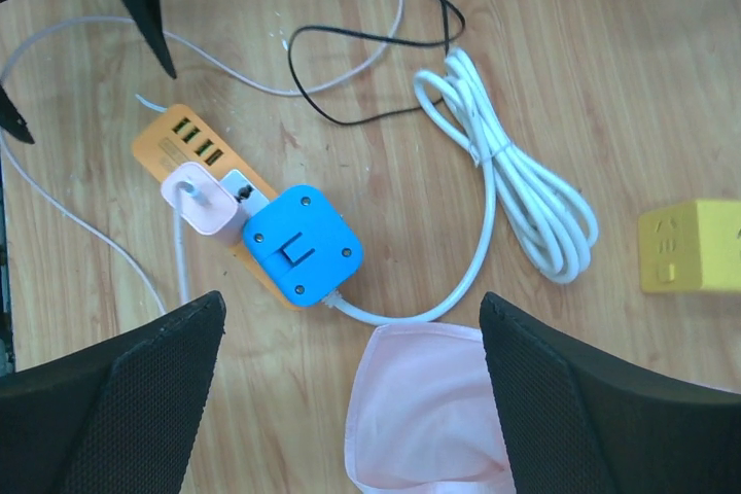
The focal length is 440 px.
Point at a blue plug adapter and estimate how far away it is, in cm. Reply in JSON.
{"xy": [304, 246], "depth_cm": 26.7}
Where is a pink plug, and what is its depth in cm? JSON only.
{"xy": [213, 213], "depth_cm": 24.2}
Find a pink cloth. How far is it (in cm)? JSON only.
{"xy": [425, 447], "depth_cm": 30.0}
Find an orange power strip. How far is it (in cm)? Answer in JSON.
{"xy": [177, 141], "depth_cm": 29.0}
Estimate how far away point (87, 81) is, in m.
0.323
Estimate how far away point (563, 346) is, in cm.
9.6
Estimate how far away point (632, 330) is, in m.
0.325
